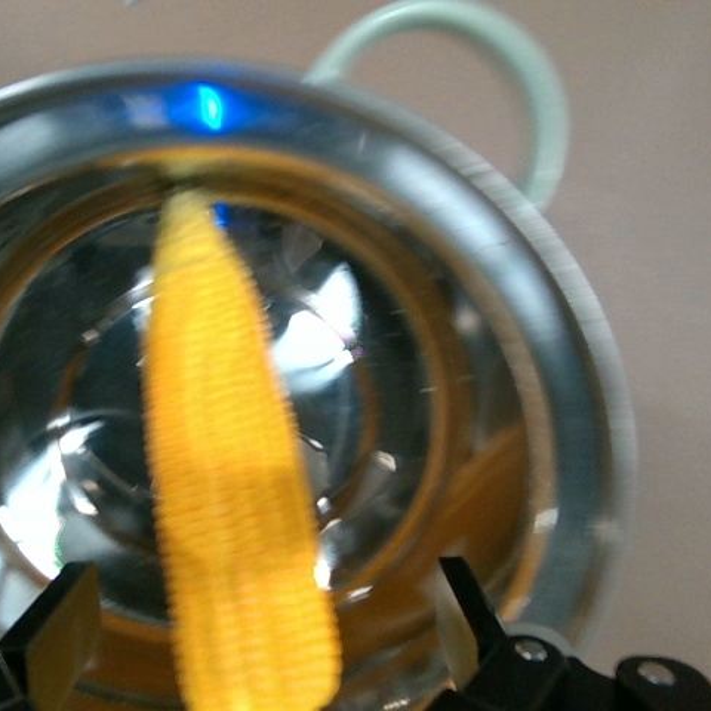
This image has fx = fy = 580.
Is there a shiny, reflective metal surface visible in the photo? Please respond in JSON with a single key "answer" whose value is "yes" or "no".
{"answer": "yes"}
Which way and how far, on each of its three axes, should the hand travel to reach the corn at [224, 445]? Use inches. Reply in plain English.
Looks like 0.7 inches to the left, 1.0 inches up and 1.4 inches forward.
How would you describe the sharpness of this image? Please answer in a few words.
Somewhat blurry.
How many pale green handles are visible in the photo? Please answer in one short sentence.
There is one pale green handle visible.
How should I move — left/right, up/down — so the gripper aims at the pot at [542, 339]? Use inches. Tell me briefly.
About 3.0 inches to the right and 2.5 inches up.
